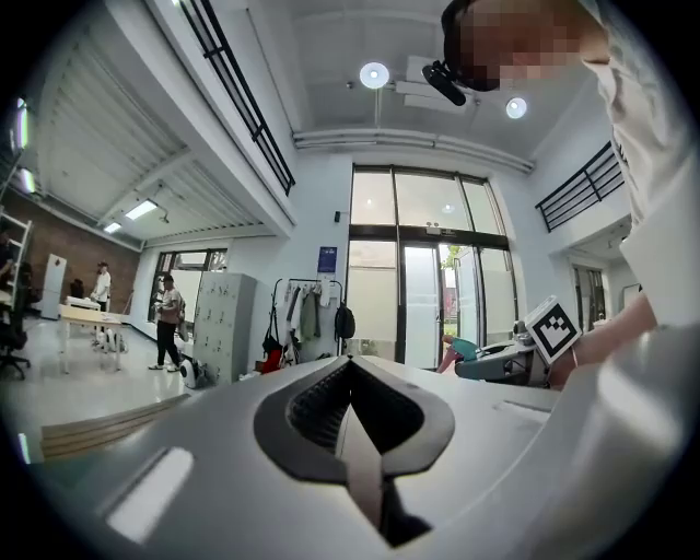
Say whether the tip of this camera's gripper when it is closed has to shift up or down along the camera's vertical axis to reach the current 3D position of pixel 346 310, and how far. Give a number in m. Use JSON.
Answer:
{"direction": "down", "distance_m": 0.375}

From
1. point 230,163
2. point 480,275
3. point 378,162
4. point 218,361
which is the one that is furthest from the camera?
point 378,162

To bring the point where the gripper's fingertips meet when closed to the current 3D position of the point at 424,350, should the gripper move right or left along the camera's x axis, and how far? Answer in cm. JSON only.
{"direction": "right", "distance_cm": 125.2}

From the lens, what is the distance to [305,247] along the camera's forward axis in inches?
104.96

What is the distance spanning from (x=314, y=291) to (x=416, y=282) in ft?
5.619

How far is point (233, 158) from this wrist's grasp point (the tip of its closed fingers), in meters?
2.007

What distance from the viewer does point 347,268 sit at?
2754 millimetres

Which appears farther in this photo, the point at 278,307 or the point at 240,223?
the point at 240,223

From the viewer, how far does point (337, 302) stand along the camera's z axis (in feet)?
7.949

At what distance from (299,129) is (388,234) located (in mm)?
2960

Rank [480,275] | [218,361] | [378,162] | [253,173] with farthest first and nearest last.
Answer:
[378,162] > [480,275] > [218,361] > [253,173]

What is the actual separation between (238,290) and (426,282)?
2988mm

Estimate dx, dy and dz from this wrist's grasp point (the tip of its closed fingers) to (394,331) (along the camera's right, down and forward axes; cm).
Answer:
(73.5, 84.4, 247.2)

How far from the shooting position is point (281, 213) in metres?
2.338

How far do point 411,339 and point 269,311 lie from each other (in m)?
2.346

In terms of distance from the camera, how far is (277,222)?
226.0 cm

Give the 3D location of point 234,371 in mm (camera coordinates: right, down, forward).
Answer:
(-1690, 1397, 1971)

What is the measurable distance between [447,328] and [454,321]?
0.753 feet

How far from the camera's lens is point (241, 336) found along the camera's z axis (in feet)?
7.168

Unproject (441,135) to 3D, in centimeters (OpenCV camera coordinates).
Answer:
(195.3, -301.0, 258.0)

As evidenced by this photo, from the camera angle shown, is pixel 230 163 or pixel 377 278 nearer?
pixel 230 163

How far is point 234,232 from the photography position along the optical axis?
9.079ft

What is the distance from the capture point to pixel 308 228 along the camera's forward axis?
2.744m

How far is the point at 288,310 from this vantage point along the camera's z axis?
204.3 centimetres

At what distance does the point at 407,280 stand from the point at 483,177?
11.488 ft

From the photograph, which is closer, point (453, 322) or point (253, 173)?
point (253, 173)

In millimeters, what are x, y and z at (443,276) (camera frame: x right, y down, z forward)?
(1702, -18, 2743)
